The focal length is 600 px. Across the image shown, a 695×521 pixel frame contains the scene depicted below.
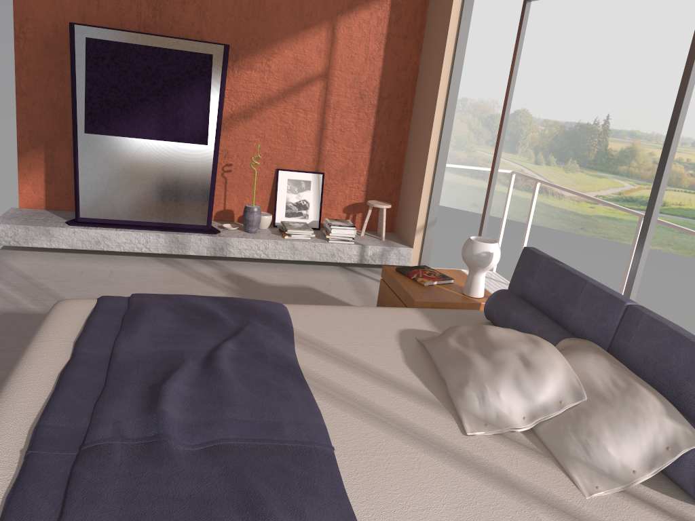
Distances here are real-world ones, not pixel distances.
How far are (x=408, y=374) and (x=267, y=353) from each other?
58 centimetres

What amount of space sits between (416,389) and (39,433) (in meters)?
1.31

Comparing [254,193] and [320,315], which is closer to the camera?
[320,315]

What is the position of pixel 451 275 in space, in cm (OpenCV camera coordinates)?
(68, 10, 393)

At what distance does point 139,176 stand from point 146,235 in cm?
49

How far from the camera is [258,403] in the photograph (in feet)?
6.73

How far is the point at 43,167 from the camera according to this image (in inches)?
206

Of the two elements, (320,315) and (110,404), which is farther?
(320,315)

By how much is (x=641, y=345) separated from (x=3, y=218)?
4.77 meters

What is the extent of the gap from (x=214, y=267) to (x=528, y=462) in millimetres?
3764

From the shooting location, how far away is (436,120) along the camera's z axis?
5.33 m

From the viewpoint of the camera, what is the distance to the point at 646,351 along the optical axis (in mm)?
2311

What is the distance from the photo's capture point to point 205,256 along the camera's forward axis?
5500 millimetres

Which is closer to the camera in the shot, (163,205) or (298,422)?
(298,422)

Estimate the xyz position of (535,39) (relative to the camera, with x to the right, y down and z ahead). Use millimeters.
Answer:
(6364, -7492, 20412)

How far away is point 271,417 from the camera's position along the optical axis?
1981 millimetres

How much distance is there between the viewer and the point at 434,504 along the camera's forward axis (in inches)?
66.9

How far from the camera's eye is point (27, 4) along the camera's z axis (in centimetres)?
484

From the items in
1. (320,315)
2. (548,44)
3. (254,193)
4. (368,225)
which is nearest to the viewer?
(320,315)

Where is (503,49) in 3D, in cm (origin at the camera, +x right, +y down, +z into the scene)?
(544, -732, 2091)

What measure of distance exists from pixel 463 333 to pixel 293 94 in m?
3.61

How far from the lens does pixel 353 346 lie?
2.66 metres

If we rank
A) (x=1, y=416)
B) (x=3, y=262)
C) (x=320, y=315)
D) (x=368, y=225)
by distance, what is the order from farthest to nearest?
(x=368, y=225)
(x=3, y=262)
(x=320, y=315)
(x=1, y=416)
